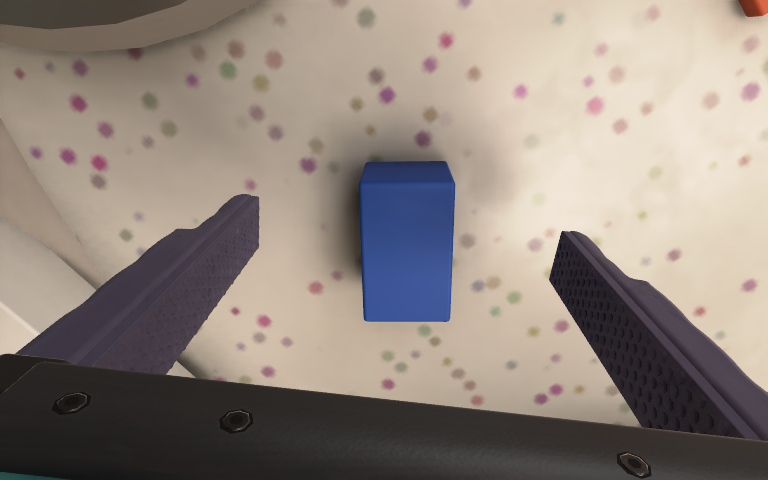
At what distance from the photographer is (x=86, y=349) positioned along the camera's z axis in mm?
97

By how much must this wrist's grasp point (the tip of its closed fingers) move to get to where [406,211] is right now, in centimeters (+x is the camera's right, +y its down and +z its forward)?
(0.0, -1.3, 1.6)

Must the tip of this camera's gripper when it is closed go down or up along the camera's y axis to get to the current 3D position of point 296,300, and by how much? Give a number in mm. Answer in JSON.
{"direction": "down", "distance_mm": 38}

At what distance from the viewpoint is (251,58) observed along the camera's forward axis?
24.4 cm

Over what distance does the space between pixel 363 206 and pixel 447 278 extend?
55mm

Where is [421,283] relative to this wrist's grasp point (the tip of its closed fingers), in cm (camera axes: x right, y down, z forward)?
(0.9, 2.2, 3.0)

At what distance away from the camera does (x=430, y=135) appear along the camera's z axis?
0.255m

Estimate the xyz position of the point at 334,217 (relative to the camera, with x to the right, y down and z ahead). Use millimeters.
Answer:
(-28, -13, 275)

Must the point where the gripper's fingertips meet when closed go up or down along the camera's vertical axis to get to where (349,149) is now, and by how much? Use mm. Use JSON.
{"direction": "up", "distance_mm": 49}

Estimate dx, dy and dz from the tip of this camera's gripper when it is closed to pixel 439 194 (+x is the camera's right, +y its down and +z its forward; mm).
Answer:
(16, -21, 13)

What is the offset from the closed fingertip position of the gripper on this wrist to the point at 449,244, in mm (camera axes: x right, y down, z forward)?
(21, 3, 22)

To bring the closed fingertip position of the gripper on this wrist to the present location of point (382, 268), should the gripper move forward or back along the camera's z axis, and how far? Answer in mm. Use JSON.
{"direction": "forward", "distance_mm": 28}

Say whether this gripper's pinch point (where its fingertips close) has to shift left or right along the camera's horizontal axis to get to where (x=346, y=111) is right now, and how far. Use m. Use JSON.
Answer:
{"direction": "left", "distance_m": 0.030}

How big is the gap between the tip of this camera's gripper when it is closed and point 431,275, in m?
0.036

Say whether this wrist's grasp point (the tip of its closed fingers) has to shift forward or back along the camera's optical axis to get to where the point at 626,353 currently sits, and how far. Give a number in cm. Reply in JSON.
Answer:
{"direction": "back", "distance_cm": 6.7}

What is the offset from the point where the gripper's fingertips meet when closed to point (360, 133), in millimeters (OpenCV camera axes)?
(-23, -57, 48)

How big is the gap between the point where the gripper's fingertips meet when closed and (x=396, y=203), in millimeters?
23

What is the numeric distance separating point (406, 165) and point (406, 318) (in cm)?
7.9

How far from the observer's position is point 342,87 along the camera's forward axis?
248 mm

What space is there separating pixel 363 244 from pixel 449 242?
0.041 meters
